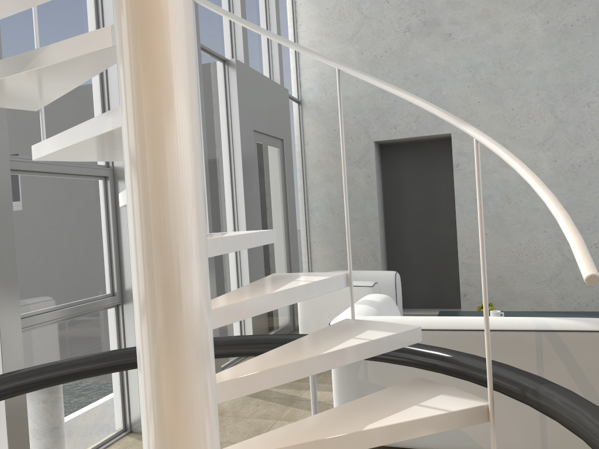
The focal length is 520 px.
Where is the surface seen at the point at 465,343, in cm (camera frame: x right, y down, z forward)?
(78, 56, 242)

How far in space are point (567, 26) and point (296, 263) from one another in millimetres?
3874

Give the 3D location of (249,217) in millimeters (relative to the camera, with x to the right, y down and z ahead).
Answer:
(-458, -62, 4748)

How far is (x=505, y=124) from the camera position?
5780 millimetres

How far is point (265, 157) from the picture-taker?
5.25 meters

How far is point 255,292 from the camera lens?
5.88 ft

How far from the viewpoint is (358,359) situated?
1788 millimetres

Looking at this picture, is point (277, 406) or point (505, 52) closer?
point (277, 406)

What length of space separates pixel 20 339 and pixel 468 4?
560 centimetres

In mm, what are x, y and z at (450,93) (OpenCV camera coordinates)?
(1738, -1503, 5964)

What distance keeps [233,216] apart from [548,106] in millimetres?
3647

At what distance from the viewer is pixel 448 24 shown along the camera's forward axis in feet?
19.5

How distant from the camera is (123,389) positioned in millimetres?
3161

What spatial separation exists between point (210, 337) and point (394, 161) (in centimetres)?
549

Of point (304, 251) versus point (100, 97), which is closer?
point (100, 97)

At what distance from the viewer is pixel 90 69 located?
1.59 m

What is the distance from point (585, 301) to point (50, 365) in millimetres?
5353

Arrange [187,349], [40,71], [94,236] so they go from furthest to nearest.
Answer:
[94,236], [40,71], [187,349]

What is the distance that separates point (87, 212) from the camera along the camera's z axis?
297 centimetres

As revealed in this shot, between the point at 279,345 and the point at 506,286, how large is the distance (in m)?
4.21

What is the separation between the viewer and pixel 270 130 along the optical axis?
5338 millimetres

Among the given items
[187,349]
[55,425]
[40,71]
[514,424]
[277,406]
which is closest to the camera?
[187,349]

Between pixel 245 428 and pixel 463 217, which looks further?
pixel 463 217
